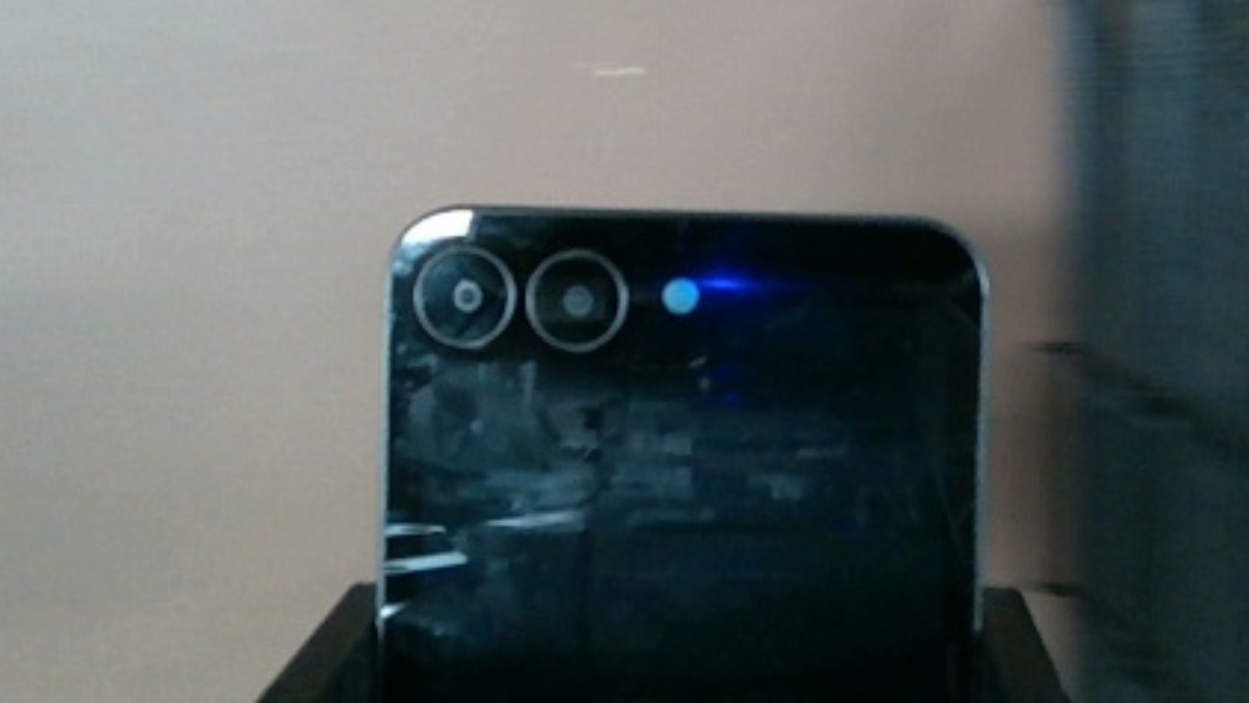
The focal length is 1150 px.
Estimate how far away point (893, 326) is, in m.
0.138
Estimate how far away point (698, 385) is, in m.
0.138
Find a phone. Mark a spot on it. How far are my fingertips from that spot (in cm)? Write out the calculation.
Where the fingertips would meet: at (694, 633), depth: about 16.4 cm
Phone: at (680, 530), depth: about 13.7 cm
Ahead = object depth - fingertip depth = 13.7 - 16.4 = -2.7 cm
Right of the fingertips: about 0.0 cm
Down from the fingertips: about -2.2 cm
Distance = sqrt(ahead^2 + right^2 + down^2) = sqrt((-2.7)^2 + 0.0^2 + (-2.2)^2) = 3.5 cm
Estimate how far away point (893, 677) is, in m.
0.136
